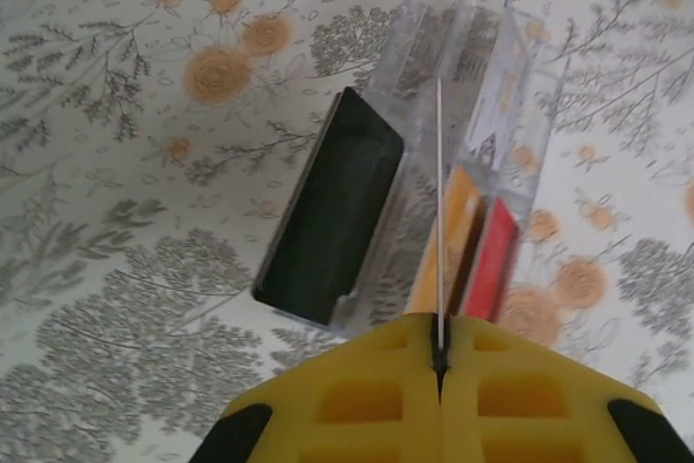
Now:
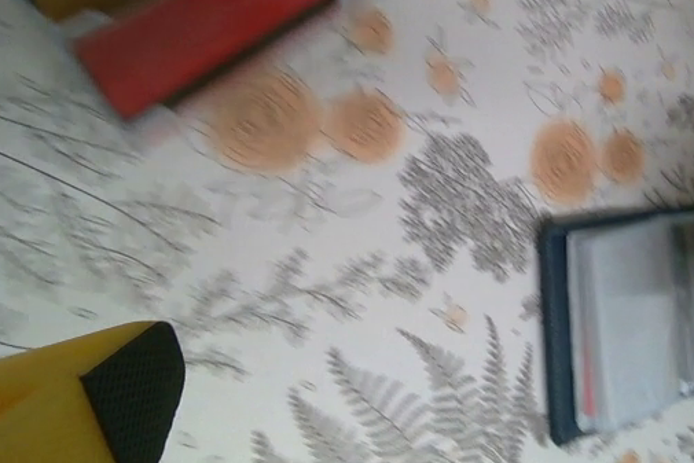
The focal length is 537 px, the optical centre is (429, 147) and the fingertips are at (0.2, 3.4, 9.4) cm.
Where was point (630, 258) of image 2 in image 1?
out of view
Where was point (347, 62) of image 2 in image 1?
[542, 254]
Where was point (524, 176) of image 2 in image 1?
out of view
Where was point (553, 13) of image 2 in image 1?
[634, 117]
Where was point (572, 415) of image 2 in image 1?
out of view
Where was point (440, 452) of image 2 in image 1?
out of view
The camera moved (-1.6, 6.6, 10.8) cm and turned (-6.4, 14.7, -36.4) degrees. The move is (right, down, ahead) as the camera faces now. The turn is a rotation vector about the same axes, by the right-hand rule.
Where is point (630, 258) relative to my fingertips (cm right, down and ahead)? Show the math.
Match in image 1: out of view, so can't triangulate
Depth: about 26.9 cm
Right of the camera = (x - centre x) * depth / focal length = (630 - 429) * 26.9 / 537 = 10.1 cm
Down from the camera = (y - centre y) * depth / focal length = (258 - 147) * 26.9 / 537 = 5.6 cm
Offset = (right, down, depth) - fingertips = (10.1, 5.6, 26.9) - (0.2, 3.4, 9.4) = (9.9, 2.2, 17.5) cm
Would closing now pinch that exact spot? no
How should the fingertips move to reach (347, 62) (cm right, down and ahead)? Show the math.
Match in image 1: (542, 254)
Lens distortion: small
Corrected for the turn = (542, 254) rotated by (6.4, -14.7, 36.4) degrees = (346, 199)
Disparity in y = 199 - 62 = 137 px
Pixels from centre = 199 - 147 = 52 px
Depth = (focal length * move down - pixels from centre * move ahead) / disparity = (537 * 6.6 - 52 * 10.8) / 137 = (3544.2 - 561.6) / 137 = 2982.6 / 137 = 21.8 cm
Right of the camera = (x - centre x) * depth / focal length = (347 - 429) * 21.8 / 537 = -3.3 cm
Down from the camera = (y - centre y) * depth / focal length = (62 - 147) * 21.8 / 537 = -3.5 cm
Offset = (right, down, depth) - fingertips = (-3.3, -3.5, 21.8) - (0.2, 3.4, 9.4) = (-3.5, -6.9, 12.4) cm
Would closing now pinch that exact spot? no
